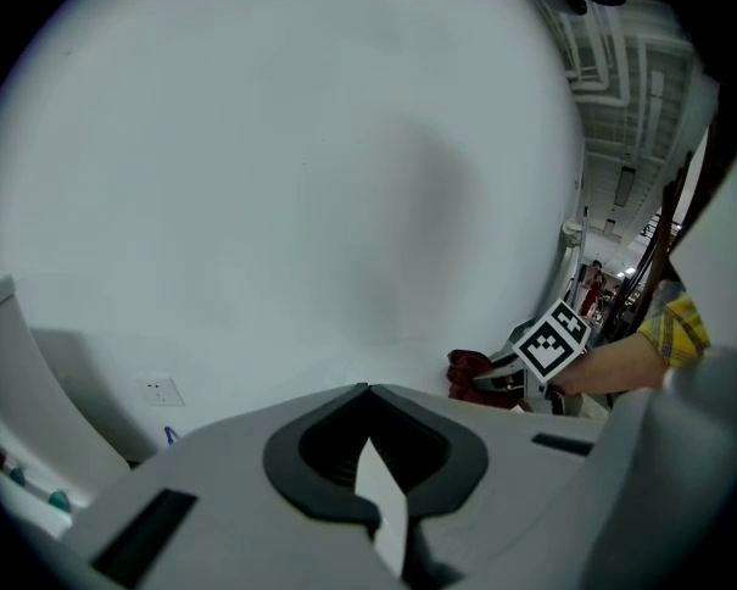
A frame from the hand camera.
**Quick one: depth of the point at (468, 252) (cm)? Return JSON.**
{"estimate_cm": 46.3}

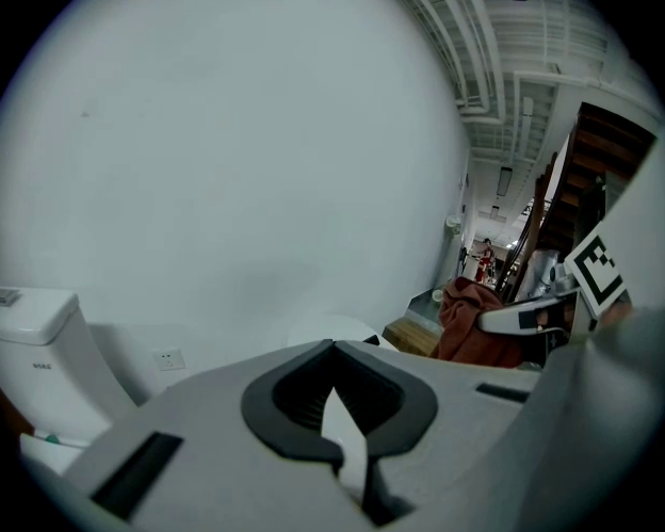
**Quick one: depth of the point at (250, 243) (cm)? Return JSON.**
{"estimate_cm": 38.4}

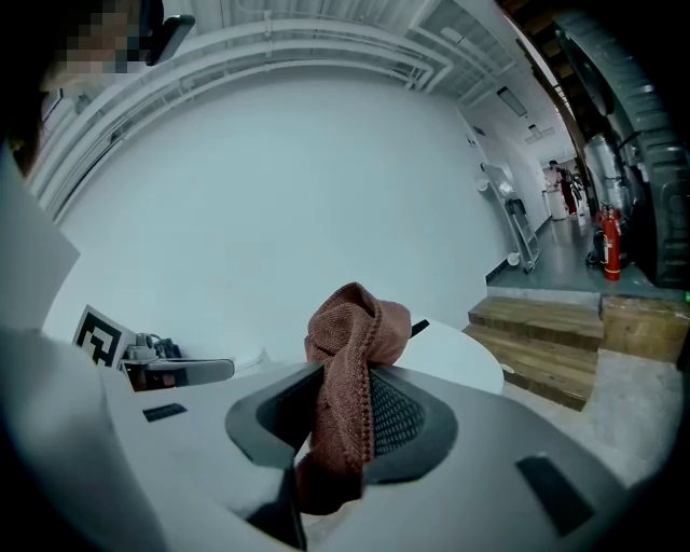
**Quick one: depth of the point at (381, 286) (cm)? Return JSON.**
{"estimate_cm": 95.1}

